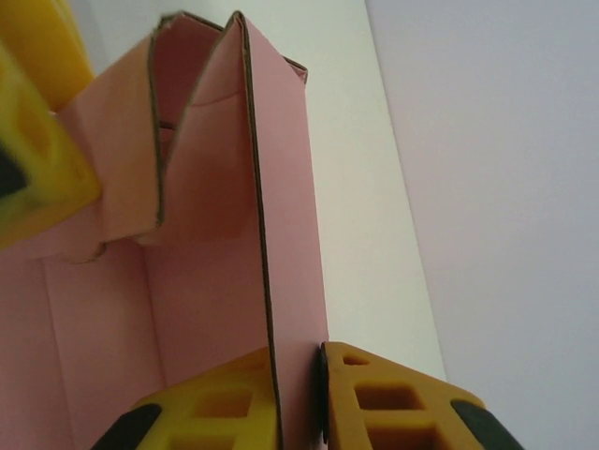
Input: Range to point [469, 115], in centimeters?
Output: 36.7 centimeters.
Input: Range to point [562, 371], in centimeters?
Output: Close to 36.9 centimeters.
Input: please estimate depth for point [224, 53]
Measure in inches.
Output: It's about 3.0 inches away.
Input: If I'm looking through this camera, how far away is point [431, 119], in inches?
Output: It's roughly 15.3 inches from the lens.
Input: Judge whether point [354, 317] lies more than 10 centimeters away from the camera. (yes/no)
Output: yes
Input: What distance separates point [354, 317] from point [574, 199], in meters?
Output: I get 0.234 meters.
